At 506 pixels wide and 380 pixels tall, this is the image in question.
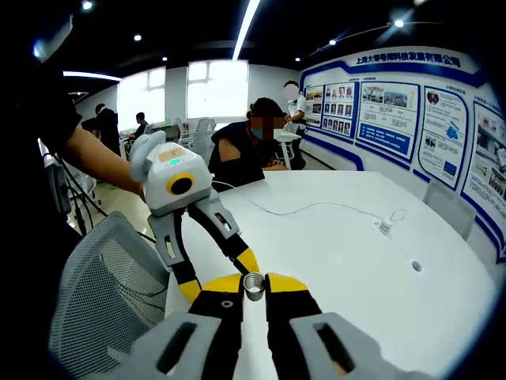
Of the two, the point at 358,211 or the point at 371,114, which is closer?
the point at 358,211

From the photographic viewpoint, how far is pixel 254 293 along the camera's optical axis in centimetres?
10.6

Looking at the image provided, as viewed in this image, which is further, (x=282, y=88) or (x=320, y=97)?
(x=282, y=88)

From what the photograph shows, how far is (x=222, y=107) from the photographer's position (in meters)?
3.965

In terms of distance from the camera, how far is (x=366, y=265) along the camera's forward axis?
304mm

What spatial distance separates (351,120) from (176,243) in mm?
3186

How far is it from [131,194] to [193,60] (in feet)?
12.356

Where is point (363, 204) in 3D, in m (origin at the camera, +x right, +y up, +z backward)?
(0.417, -0.032, -0.552)

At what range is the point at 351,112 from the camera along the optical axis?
92.27 inches

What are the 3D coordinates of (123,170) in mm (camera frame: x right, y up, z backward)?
(-222, 43, -212)

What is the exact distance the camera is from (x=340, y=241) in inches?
15.09

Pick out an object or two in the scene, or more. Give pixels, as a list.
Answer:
- mesh chair (103, 293)

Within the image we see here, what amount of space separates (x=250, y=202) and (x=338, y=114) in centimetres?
315.2

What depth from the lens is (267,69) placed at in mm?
3639

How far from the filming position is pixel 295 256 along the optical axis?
1.125 feet

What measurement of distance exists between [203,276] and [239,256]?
0.555 ft

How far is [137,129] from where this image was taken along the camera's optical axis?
2745 millimetres

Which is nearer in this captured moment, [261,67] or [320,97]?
[320,97]
